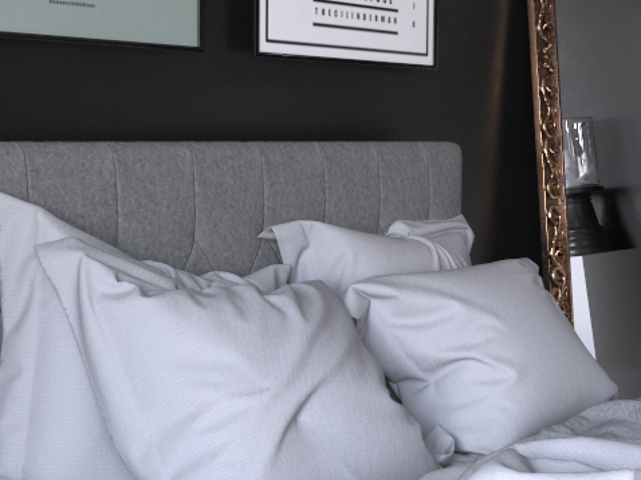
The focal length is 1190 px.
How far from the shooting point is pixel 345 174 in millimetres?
3183

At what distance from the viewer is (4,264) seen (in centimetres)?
235

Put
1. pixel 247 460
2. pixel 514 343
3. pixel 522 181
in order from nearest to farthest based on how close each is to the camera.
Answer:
pixel 247 460
pixel 514 343
pixel 522 181

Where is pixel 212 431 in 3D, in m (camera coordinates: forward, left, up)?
(2.14, 0.19, -0.34)

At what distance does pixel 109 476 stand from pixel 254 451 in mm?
342

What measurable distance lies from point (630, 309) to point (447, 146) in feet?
4.31

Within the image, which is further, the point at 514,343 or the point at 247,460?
the point at 514,343

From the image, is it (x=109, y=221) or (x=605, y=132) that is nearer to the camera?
(x=109, y=221)

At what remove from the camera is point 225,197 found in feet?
9.35

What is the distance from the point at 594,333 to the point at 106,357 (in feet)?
8.06

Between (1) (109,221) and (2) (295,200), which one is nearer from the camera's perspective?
(1) (109,221)

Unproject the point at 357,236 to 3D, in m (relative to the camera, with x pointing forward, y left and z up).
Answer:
(3.00, -0.09, 0.01)

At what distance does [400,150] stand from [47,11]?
117 cm

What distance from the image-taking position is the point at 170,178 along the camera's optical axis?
8.94 feet

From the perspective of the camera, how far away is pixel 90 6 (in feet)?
8.73

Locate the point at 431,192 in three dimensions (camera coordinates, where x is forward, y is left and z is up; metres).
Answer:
(3.47, -0.32, 0.14)

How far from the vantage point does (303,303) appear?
2486 millimetres

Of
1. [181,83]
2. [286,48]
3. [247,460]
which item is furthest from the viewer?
[286,48]

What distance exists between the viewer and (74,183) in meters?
2.52

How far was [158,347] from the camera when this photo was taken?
221 cm

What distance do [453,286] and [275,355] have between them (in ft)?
2.32

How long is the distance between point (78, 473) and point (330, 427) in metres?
0.49

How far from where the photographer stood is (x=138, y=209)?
8.69ft
